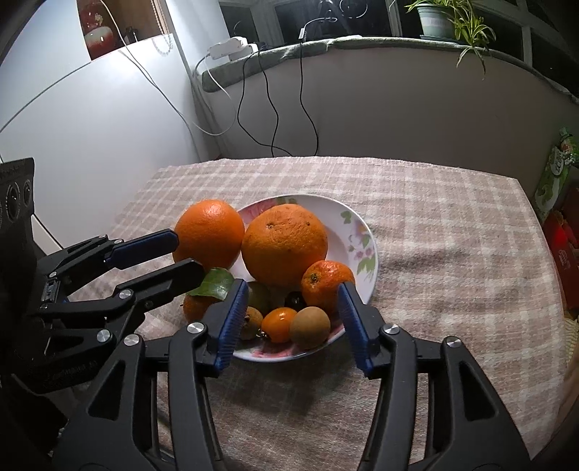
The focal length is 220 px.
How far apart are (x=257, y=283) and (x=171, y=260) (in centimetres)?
16.3

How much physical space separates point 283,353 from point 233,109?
69.3 cm

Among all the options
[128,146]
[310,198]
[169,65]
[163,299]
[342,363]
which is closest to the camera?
[163,299]

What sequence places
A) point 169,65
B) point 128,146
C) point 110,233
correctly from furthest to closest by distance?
point 169,65
point 128,146
point 110,233

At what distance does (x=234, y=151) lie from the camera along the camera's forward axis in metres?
0.751

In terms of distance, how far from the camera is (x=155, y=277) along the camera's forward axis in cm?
10.3

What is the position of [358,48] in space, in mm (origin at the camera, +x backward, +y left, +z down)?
(-388, -162, -432)

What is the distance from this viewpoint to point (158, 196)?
16.43 inches

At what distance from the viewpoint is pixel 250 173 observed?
1.236 feet

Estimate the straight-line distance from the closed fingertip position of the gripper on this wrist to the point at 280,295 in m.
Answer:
0.056

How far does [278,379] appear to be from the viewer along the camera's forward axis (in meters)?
0.148

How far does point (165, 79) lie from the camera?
1.605 ft

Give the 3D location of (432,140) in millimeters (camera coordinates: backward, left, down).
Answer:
(-487, -388, -243)

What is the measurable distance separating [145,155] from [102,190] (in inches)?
6.46

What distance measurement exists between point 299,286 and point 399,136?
0.543m

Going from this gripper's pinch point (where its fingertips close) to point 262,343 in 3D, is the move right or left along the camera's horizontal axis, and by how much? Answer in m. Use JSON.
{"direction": "left", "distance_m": 0.022}

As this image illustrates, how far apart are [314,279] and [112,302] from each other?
12.5 centimetres

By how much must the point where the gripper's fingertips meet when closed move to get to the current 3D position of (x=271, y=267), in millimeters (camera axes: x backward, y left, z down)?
(-40, 16, -7)

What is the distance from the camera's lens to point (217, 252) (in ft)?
0.574

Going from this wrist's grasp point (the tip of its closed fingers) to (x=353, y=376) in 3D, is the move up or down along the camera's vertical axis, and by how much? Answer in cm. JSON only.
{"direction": "down", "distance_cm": 7.5}

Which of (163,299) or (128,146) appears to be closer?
(163,299)

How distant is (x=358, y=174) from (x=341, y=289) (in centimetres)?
23.5

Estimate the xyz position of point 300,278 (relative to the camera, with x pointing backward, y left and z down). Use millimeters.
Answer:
(-170, -7, 38)

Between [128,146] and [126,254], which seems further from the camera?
[128,146]

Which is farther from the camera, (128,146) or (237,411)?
(128,146)

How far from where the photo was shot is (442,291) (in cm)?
16.2

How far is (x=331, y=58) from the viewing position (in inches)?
16.87
